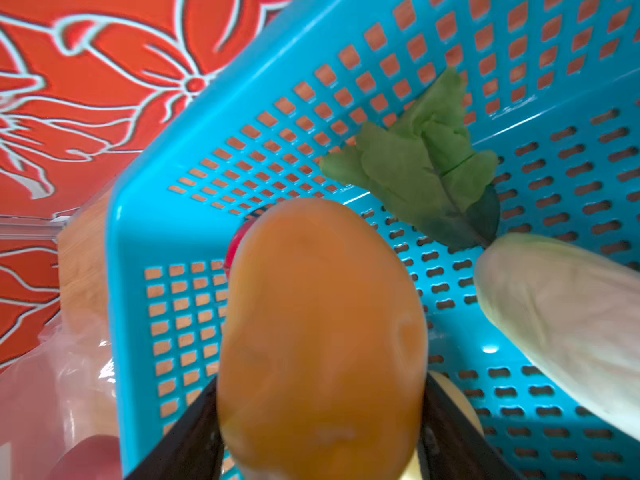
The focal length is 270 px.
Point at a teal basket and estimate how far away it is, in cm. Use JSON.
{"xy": [591, 77], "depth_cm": 11.8}
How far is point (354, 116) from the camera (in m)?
0.126
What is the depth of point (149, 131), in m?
0.360
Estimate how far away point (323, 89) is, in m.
0.110
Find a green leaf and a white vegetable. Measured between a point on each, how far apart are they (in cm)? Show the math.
Green leaf: at (418, 165), depth ~ 12.8 cm
White vegetable: at (618, 337), depth ~ 8.5 cm
Difference across the image ~ 7.8 cm
Depth difference = 12.8 - 8.5 = 4.3 cm
Straight-line distance = sqrt(difference across the image**2 + depth difference**2) = sqrt(7.8**2 + 4.3**2) = 8.9 cm
